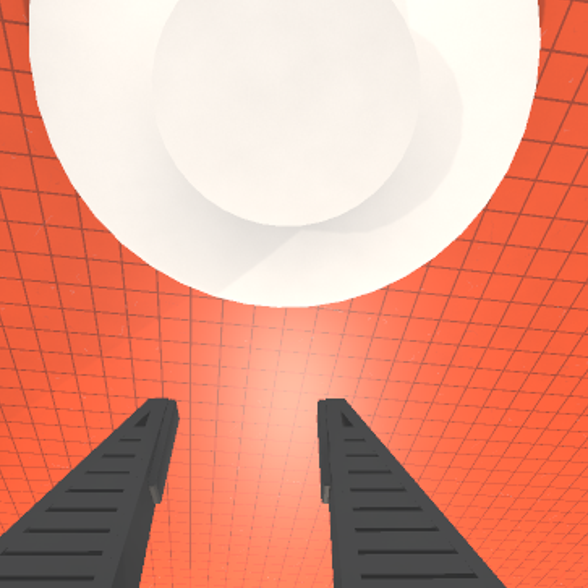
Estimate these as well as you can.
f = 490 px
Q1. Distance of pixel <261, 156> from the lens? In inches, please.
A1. 8.4

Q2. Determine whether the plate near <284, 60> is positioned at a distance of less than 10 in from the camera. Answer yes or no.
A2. yes

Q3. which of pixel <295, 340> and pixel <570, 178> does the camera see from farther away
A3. pixel <295, 340>

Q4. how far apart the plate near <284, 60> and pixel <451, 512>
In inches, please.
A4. 14.5

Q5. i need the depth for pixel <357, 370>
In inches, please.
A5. 11.8

